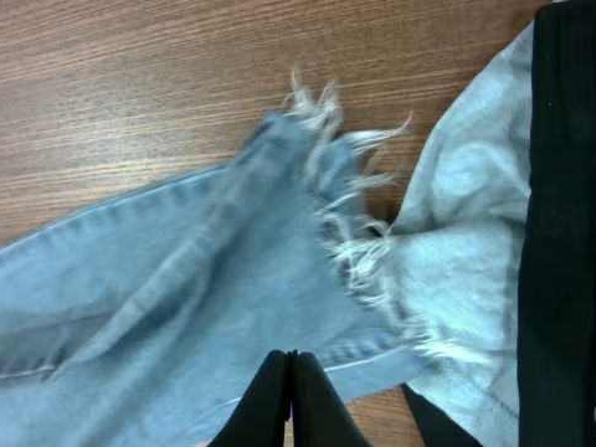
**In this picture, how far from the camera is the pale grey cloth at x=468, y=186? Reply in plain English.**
Its depth is about 17.1 cm.

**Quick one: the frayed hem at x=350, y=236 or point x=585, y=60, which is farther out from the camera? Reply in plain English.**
The frayed hem at x=350, y=236, by depth.

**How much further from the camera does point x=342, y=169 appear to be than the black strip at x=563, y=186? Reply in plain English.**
Just about 4.0 cm.

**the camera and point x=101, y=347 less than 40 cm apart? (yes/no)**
Yes

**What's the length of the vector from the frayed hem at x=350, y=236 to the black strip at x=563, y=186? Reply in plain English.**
Roughly 8.7 cm.

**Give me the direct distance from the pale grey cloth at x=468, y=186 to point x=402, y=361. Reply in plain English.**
Close to 8.5 cm.

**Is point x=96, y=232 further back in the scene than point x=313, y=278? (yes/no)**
Yes

